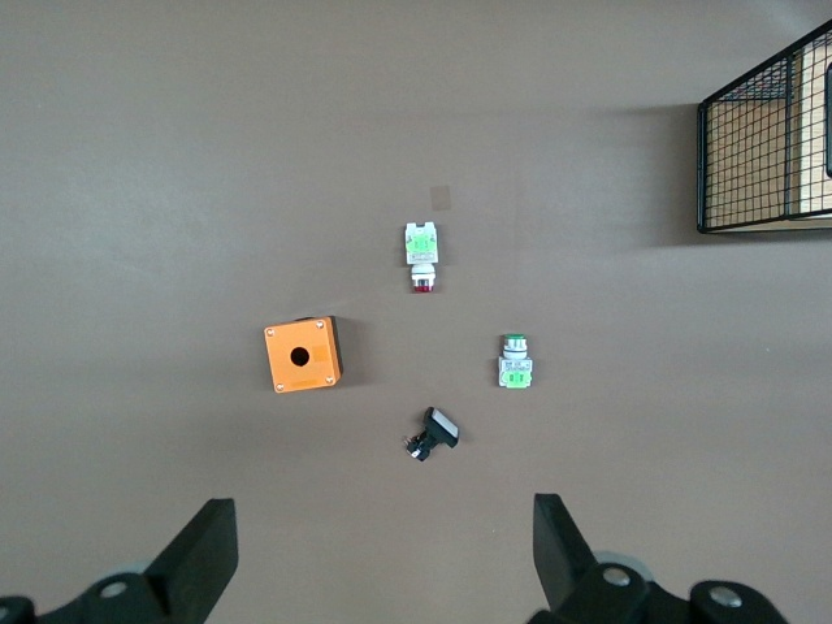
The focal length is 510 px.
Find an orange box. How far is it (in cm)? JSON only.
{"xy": [304, 356], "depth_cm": 58.5}
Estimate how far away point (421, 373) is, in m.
0.640
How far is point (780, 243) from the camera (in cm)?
62.2
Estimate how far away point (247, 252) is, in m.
0.625
